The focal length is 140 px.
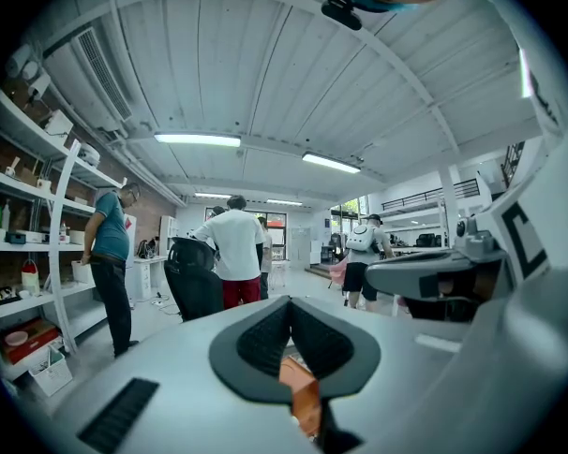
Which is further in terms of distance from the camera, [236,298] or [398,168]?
[398,168]

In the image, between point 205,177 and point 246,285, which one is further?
point 205,177

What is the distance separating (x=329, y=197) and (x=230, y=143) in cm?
381.5

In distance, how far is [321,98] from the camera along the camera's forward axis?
4.552 ft

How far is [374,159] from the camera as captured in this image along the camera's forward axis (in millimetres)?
2519

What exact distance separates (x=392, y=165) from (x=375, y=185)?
1.07 metres

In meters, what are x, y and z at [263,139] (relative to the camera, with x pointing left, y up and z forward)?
(0.339, 1.465, 2.159)

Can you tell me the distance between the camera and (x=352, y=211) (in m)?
5.86

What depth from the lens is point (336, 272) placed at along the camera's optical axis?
3.22 meters

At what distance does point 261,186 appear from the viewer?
4158 millimetres

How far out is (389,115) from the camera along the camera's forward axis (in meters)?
1.41

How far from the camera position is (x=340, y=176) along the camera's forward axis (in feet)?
11.24

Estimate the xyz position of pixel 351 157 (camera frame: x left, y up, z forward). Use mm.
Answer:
(-1366, 1424, 2583)

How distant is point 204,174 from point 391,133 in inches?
168.74

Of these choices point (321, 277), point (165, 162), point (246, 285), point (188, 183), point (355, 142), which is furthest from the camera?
point (321, 277)

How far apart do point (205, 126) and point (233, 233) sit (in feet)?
6.36

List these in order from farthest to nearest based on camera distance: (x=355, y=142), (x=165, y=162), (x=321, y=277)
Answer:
1. (x=321, y=277)
2. (x=165, y=162)
3. (x=355, y=142)

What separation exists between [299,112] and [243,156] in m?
1.57

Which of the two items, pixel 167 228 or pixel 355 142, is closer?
pixel 355 142

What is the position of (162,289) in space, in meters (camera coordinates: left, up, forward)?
(2.932, -1.510, 2.648)

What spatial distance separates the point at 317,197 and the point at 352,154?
222.5 cm

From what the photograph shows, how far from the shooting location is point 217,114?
162.9cm

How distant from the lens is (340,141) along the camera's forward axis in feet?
7.08
